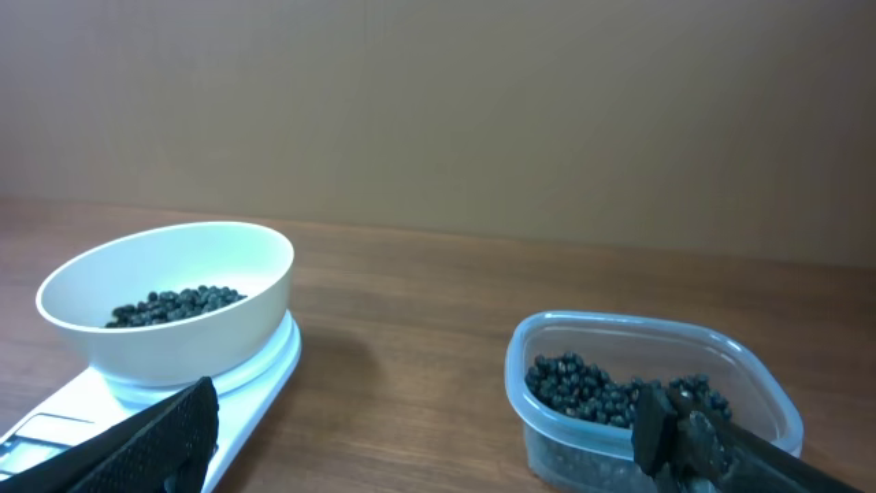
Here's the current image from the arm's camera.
Give me the range from the camera to the white bowl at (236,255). Answer in a sentence.

The z-distance from the camera to the white bowl is 400 mm.

how far till the fingertips are even with the white scale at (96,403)
Answer in a sentence.

In the gripper's forward direction, the gap from the tips to the white scale measures 162 mm.

For alignment with the white scale, would you move the gripper left or right? Answer in a sentence.

Aligning the TCP with the white scale requires a shift to the left.

Quick one: lateral offset from the jaws to the white bowl? Answer in a sentence.

Measured left/right from the fingertips, the white bowl sits 180 mm to the left.

